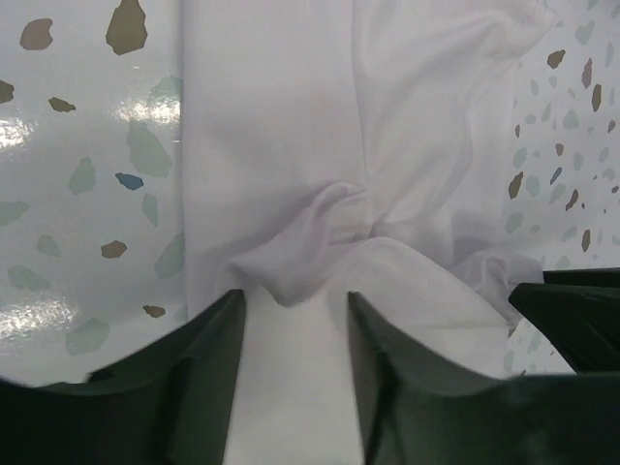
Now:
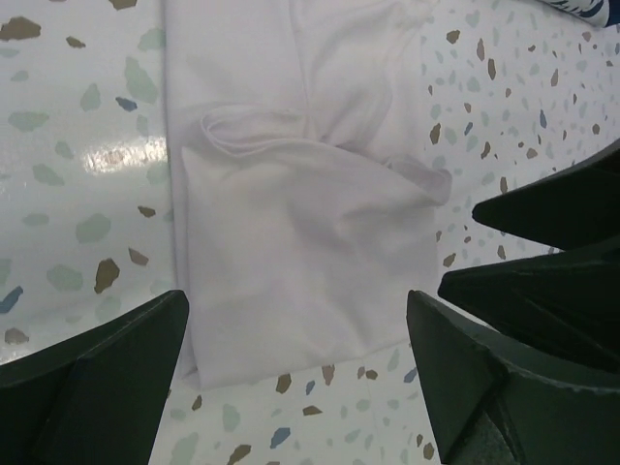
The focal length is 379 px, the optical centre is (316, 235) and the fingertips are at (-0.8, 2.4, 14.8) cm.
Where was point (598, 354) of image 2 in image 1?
out of view
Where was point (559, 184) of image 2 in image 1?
out of view
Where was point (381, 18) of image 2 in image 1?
[470, 47]
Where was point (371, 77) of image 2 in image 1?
[449, 129]
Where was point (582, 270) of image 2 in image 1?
out of view
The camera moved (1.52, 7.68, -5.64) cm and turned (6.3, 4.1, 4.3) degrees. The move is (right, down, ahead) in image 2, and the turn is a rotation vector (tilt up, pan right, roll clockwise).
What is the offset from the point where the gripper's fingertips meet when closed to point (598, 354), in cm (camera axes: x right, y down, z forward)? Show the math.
Same point in image 1: out of view, so can't triangulate
Estimated depth ≈ 15.8 cm
Right of the camera = (x − centre x) × depth / focal length = (598 − 316) × 15.8 / 379 = 11.8 cm
Down from the camera = (y − centre y) × depth / focal length = (354 − 235) × 15.8 / 379 = 5.0 cm
From the fingertips = (right, down, depth) − fingertips = (11.8, 5.0, 15.8) − (-0.8, 2.4, 14.8) = (12.6, 2.6, 1.0) cm
Between the fingers? no
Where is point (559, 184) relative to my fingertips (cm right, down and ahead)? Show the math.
Same point in image 1: out of view, so can't triangulate
Estimated depth ≈ 22.9 cm
Right of the camera ≈ 14.9 cm
Down from the camera ≈ -3.1 cm
From the fingertips = (right, down, depth) − fingertips = (14.9, -3.1, 22.9) − (-0.8, 2.4, 14.8) = (15.7, -5.5, 8.1) cm
Between the fingers? no
